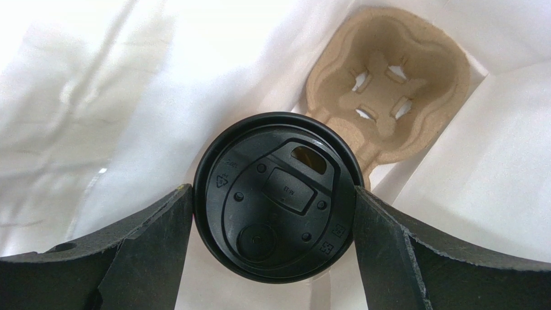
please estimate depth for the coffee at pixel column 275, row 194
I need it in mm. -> It's about 140 millimeters away.
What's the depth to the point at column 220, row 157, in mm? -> Close to 142 millimeters.
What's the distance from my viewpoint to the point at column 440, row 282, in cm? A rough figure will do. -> The point at column 440, row 282 sits about 7 centimeters away.
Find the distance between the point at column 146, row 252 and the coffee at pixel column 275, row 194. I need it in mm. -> I'd say 66 millimeters.
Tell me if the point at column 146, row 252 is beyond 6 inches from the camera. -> Nope.
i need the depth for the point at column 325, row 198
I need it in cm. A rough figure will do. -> Roughly 14 centimeters from the viewpoint.
